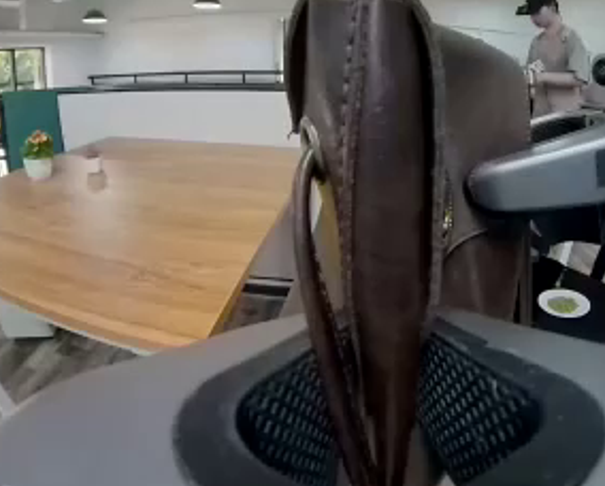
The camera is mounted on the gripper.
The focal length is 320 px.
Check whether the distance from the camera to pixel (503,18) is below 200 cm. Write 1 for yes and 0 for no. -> 0
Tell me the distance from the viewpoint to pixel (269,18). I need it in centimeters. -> About 509.7 cm.
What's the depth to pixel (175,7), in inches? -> About 208.7 in.
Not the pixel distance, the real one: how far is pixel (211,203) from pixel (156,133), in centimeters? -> About 81.3 cm.
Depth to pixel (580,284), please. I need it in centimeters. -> About 80.8 cm.
